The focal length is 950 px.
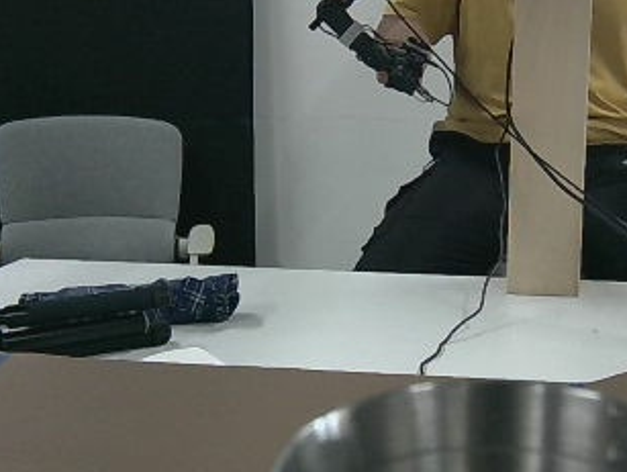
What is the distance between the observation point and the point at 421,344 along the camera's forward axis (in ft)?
3.364

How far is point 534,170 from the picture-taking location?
3.859ft

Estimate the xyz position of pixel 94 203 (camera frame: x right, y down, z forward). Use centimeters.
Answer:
(-52.3, -7.8, 235.4)

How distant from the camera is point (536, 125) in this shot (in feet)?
3.834

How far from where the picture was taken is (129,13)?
7.764ft

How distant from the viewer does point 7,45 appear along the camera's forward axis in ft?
7.964

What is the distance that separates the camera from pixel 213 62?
236.6 cm

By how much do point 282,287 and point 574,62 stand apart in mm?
474

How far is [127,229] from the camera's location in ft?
7.700

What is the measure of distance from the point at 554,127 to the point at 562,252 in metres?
0.159

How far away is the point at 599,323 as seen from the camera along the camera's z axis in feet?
3.530

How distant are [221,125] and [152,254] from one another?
360mm

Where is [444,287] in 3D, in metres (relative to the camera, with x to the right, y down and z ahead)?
(0.174, 0.068, 1.252)

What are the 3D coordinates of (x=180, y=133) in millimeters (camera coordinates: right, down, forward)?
(-327, -254, 2411)

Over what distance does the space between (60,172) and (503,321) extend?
4.943 feet

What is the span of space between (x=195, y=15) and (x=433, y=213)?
1.101m

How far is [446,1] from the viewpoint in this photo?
64.77 inches
